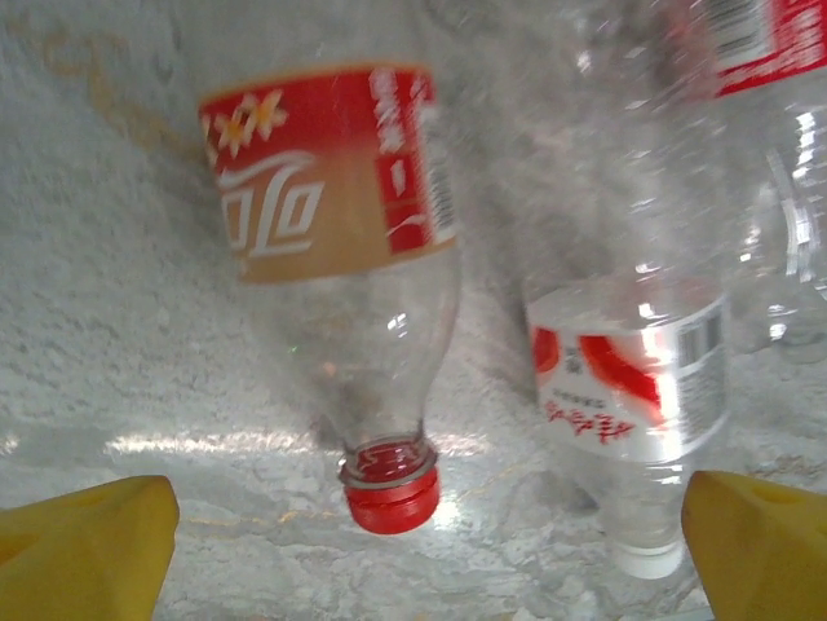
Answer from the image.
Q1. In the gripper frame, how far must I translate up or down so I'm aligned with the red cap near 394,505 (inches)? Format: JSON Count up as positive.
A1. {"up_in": -1.8}

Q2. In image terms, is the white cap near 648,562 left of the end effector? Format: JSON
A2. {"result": false}

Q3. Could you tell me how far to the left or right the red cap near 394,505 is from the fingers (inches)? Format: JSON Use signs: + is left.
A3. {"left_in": 0.4}

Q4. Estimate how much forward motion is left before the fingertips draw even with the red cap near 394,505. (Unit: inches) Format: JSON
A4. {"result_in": 1.7}

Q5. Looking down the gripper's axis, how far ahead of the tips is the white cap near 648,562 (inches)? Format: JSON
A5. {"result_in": 2.9}

